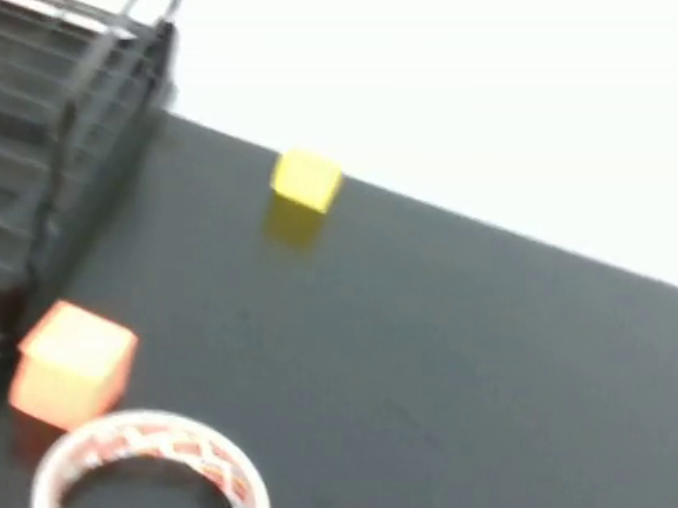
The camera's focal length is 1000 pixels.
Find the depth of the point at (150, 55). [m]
Somewhere near 0.66 m.

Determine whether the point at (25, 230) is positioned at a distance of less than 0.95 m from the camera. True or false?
true

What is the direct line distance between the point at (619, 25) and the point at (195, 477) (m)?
approx 0.39 m

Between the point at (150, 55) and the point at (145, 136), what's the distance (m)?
Straight line: 0.06 m.

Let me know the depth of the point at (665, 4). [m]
Roughly 0.63 m.

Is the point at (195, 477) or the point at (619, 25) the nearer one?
The closer one is the point at (195, 477).

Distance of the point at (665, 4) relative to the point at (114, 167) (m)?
Best guess: 0.35 m.

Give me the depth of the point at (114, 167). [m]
I'd say 0.58 m.

